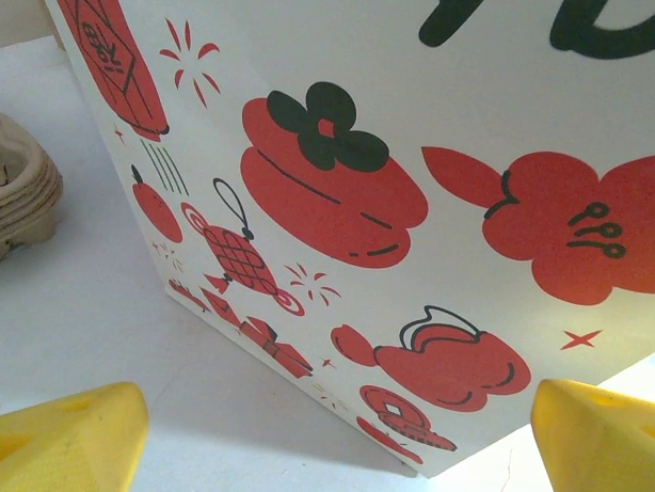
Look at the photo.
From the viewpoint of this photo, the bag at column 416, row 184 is 4.0 inches away.
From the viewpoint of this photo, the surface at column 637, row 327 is 3.6 inches away.
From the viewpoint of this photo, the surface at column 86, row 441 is 2.9 inches away.
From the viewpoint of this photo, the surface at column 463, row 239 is 4.1 inches away.
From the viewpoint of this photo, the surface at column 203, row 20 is 4.1 inches away.
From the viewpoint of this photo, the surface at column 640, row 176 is 2.8 inches away.
